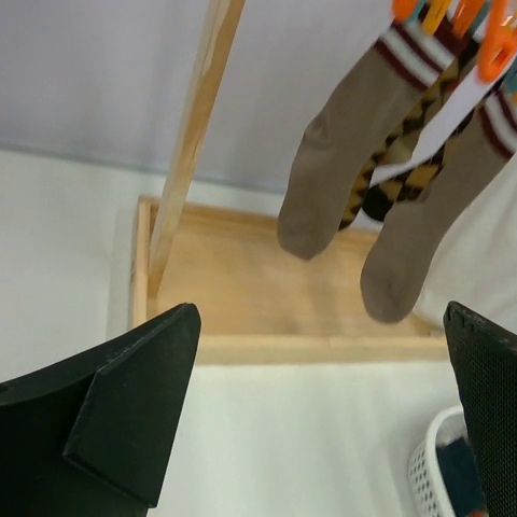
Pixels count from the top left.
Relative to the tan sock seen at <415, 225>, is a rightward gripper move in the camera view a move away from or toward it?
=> Toward.
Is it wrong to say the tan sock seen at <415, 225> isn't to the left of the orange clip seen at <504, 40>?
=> Yes.
